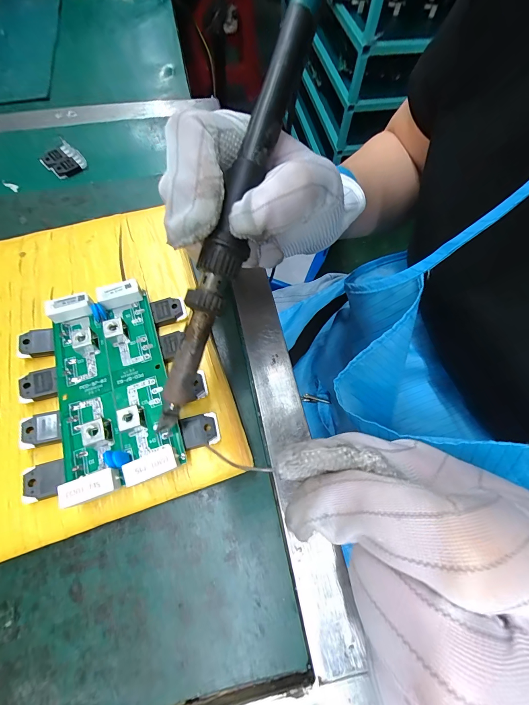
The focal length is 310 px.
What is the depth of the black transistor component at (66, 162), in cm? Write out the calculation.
Edge pixels: (48, 171), (77, 149)
True size ≈ 3.1 cm
Apparent size = √((77 − 48)² + (171 − 149)²) = 36 px
Distance = focal length × true size ÷ apparent size = 310 × 3.1 ÷ 36 = 26.7 cm
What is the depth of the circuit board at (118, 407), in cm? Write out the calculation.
Edge pixels: (119, 282), (118, 489)
True size ≈ 10.6 cm
Apparent size = √((119 − 118)² + (489 − 282)²) = 207 px
Distance = focal length × true size ÷ apparent size = 310 × 10.6 ÷ 207 = 15.9 cm
